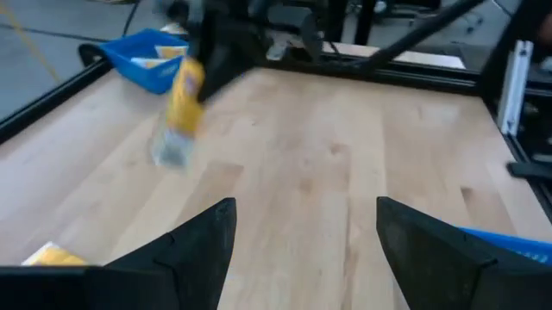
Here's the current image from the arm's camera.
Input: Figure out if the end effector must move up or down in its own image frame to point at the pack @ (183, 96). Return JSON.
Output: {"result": "up"}
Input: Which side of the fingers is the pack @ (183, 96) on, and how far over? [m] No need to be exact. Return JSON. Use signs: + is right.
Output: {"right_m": -0.09}
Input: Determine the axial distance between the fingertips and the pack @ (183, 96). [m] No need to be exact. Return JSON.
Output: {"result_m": 0.14}
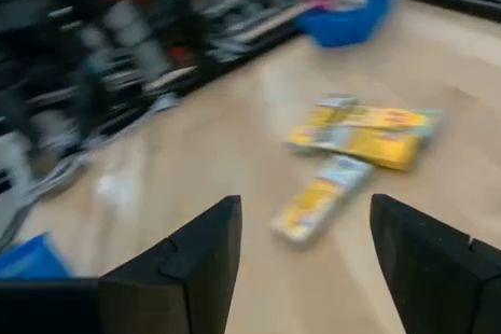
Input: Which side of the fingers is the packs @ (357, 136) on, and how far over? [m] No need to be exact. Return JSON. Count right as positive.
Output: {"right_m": 0.08}
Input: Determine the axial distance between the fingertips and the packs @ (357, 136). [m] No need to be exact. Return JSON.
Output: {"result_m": 0.24}
